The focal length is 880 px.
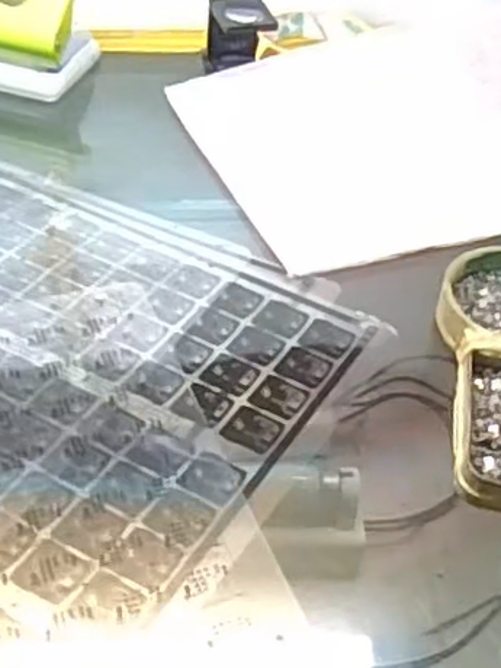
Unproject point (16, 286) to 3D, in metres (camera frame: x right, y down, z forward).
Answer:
(-0.126, -0.025, 0.474)

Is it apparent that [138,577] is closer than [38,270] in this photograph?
Yes

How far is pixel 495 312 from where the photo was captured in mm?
474

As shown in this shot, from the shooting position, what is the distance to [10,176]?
1.820ft

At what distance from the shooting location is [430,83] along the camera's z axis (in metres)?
0.679

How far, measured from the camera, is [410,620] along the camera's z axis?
0.532 m

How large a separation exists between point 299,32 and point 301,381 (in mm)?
411

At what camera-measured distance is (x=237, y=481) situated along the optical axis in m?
0.379

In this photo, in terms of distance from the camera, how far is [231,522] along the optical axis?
14.17 inches

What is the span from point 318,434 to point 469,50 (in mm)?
318

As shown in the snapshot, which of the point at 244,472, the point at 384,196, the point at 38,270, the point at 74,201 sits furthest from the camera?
the point at 384,196

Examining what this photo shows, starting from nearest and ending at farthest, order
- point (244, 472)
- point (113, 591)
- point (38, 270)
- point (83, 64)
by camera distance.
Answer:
point (113, 591) < point (244, 472) < point (38, 270) < point (83, 64)

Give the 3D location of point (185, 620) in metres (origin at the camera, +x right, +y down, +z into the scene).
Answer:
(-0.025, 0.109, 0.323)

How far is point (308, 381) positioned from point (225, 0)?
0.358 m

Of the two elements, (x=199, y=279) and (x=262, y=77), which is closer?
(x=199, y=279)

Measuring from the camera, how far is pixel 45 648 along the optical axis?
1.024 feet

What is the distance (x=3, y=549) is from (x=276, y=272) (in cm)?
22.6

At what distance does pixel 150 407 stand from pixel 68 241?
5.58 inches

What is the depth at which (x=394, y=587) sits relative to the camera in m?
0.549

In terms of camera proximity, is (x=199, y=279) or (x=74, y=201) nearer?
(x=199, y=279)

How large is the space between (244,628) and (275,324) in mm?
186

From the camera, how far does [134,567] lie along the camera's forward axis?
1.125ft

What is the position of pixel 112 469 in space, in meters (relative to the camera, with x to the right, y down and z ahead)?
(-0.061, 0.060, 0.381)
